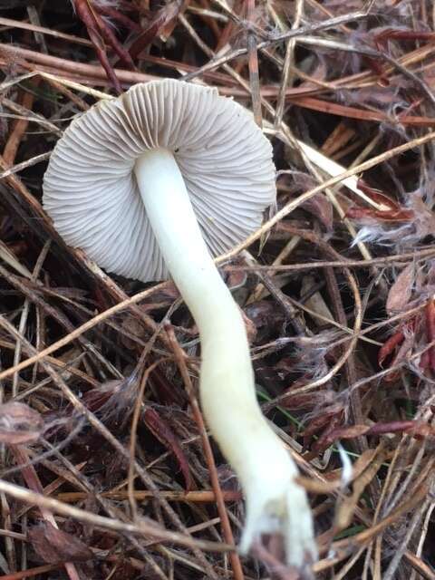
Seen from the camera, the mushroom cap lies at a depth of 14.3 cm.
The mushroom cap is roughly 3.2 cm across.
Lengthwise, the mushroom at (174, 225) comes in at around 6.5 cm.
